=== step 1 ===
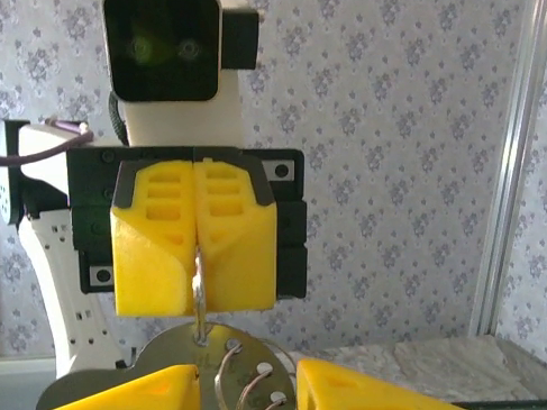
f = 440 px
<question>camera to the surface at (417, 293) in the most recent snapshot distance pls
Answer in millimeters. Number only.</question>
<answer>930</answer>
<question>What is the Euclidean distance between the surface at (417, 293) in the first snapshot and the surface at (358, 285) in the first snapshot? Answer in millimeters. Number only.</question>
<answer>140</answer>
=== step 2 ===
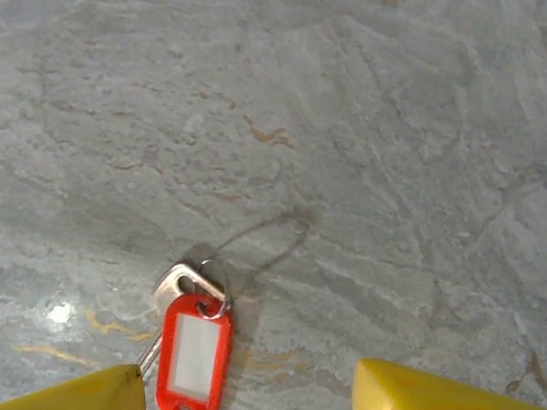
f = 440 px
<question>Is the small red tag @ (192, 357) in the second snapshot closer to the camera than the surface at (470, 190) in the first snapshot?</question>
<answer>Yes</answer>
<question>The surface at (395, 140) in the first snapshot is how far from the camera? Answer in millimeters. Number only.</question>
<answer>844</answer>
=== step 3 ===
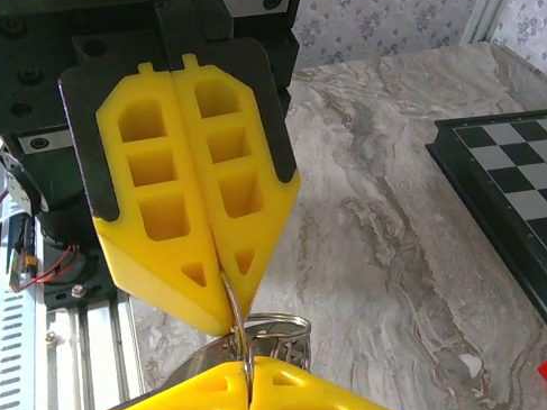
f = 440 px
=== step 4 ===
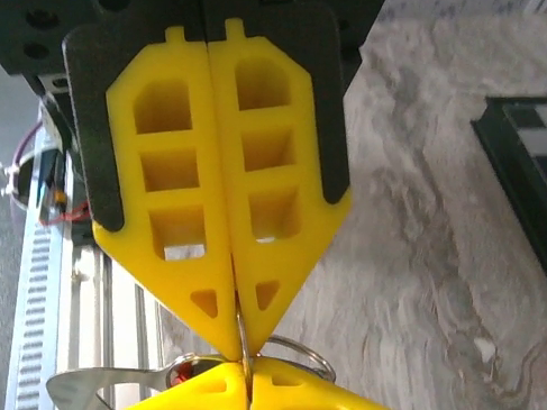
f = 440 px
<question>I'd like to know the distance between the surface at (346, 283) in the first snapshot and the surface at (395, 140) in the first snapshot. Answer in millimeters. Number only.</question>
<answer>290</answer>
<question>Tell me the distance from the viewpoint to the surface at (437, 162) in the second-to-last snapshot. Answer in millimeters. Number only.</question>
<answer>598</answer>
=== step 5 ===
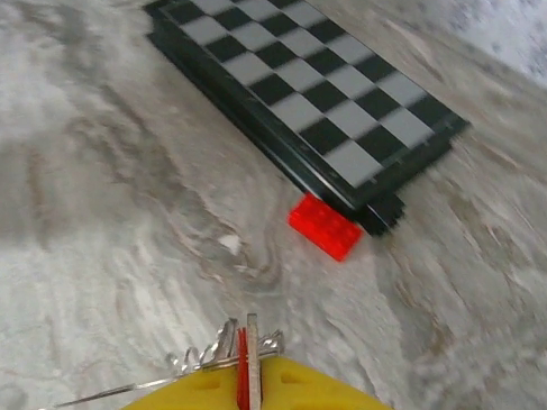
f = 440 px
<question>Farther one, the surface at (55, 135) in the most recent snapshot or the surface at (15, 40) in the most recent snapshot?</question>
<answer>surface at (15, 40) in the most recent snapshot</answer>
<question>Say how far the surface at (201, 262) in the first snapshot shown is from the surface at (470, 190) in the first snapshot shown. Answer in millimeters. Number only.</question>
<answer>901</answer>
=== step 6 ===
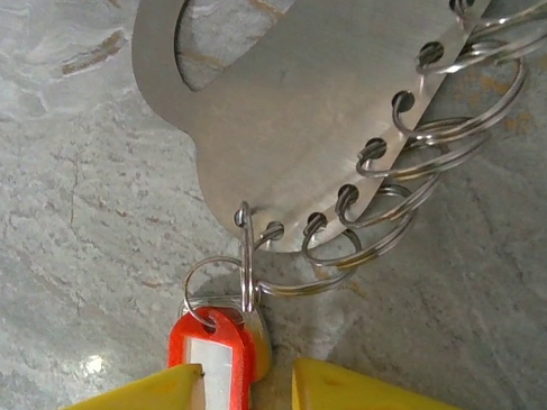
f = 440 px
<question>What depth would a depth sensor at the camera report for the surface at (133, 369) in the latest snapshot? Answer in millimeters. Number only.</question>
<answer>113</answer>
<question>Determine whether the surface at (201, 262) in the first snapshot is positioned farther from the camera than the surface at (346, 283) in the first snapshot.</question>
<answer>No</answer>
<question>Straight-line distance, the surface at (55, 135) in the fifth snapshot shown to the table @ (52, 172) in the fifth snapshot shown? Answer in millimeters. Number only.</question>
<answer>49</answer>
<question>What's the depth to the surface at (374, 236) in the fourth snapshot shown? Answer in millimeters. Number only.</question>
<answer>474</answer>
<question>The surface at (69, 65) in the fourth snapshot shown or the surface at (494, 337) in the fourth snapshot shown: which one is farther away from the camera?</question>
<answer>surface at (494, 337) in the fourth snapshot shown</answer>
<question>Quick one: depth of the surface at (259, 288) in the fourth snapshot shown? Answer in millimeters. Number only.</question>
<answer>87</answer>
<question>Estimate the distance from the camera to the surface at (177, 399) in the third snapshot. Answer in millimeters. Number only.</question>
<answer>72</answer>
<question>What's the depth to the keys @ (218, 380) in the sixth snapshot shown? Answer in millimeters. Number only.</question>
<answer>101</answer>
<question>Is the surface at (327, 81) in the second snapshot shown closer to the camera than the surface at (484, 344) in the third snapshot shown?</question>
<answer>Yes</answer>
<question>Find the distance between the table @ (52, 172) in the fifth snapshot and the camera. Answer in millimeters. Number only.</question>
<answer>421</answer>
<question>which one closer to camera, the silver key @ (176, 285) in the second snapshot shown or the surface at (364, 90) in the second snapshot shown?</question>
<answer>surface at (364, 90) in the second snapshot shown</answer>
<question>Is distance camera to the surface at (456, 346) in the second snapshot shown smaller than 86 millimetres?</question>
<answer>No</answer>
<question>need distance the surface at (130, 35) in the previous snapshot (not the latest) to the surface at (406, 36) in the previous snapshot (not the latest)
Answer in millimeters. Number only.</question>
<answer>366</answer>
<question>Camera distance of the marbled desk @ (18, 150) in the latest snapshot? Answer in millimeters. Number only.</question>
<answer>132</answer>
